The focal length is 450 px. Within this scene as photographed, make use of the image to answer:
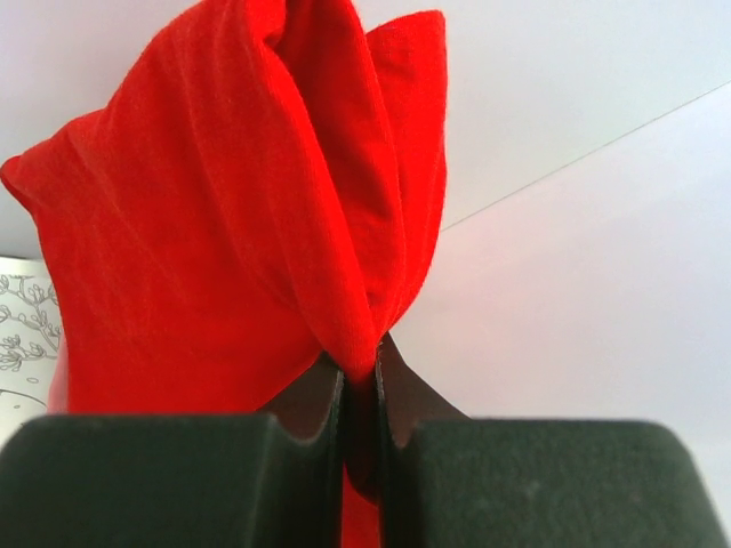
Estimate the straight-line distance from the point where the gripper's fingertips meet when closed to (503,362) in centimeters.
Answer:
31.8

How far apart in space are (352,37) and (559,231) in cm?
34.0

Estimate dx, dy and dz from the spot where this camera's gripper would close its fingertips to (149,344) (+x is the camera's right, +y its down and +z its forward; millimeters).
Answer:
(-73, 3, 5)

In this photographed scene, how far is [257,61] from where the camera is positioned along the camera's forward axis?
0.369ft

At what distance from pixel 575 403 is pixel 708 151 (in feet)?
0.734

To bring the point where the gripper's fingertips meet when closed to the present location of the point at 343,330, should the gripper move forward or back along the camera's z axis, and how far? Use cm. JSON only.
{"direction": "back", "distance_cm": 4.2}

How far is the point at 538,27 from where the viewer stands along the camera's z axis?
0.247 m

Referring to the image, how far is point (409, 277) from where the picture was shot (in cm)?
13.1

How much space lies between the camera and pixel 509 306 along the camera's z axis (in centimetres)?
43.1

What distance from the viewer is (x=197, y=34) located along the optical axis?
0.120 m

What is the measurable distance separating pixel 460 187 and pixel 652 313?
186 mm

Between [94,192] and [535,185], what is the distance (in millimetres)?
374

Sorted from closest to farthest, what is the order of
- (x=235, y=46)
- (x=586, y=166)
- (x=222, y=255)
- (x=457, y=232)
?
1. (x=235, y=46)
2. (x=222, y=255)
3. (x=586, y=166)
4. (x=457, y=232)

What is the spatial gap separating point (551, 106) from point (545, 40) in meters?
0.068

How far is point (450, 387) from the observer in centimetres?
46.8

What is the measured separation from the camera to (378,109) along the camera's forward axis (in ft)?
0.389

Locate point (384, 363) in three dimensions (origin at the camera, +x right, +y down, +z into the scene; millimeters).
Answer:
(4, 20, 108)

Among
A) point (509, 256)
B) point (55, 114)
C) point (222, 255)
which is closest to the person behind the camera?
point (222, 255)

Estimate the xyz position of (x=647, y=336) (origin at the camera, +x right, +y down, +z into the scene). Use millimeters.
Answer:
(223, 45, 352)

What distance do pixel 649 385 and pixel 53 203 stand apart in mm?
401

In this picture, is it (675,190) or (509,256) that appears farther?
(509,256)

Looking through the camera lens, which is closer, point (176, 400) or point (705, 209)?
point (176, 400)

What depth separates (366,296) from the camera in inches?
4.54

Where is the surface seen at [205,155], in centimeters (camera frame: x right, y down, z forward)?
(-4.6, -3.5, 12.7)

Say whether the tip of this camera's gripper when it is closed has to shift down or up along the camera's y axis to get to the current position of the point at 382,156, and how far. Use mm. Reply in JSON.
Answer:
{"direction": "up", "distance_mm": 52}

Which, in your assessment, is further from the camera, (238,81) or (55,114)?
(55,114)

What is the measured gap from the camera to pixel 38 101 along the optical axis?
22.4cm
